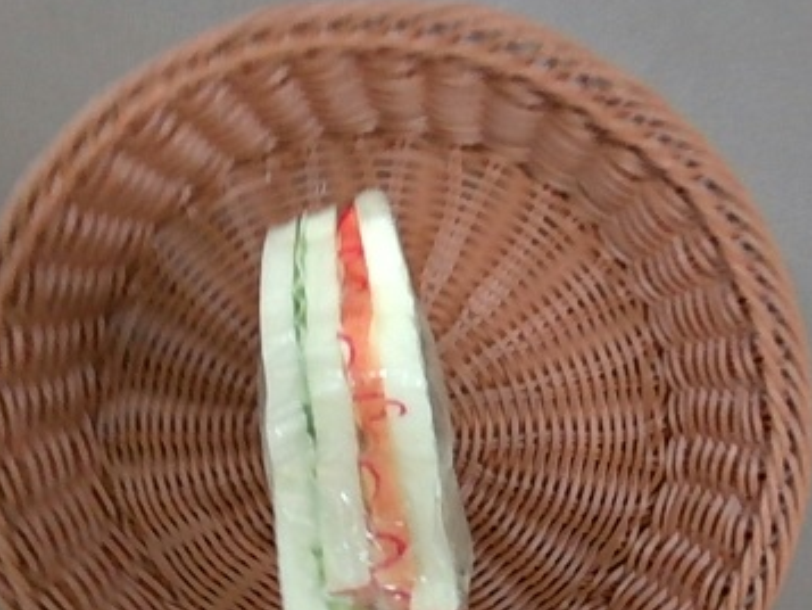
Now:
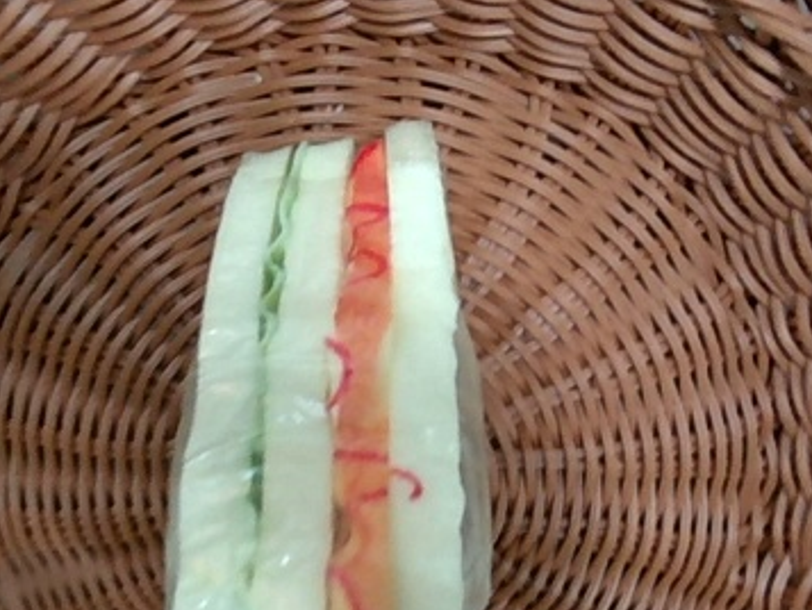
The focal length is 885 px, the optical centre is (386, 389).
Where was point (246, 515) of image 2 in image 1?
[307, 439]
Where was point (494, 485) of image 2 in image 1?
[471, 420]
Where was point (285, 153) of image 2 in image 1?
[293, 223]
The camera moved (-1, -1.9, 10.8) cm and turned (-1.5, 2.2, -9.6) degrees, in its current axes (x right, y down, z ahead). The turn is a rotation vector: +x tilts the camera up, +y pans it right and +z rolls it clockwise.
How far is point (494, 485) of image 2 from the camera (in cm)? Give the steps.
In image 1: (471, 420)
Lens distortion: small
With the camera's turn undone = (471, 420) rotated by (1.5, -2.2, 9.6) degrees = (433, 408)
Parallax in y = 408 - 485 = -77 px
Pixels from centre = 408 - 389 = 19 px
Depth = (focal length · move down - pixels from centre · move ahead) / parallax = (885 · (-1.9) - 19 · 10.8) / (-77) = (-1681.5 - 205.2) / (-77) = -1886.7 / (-77) = 24.5 cm
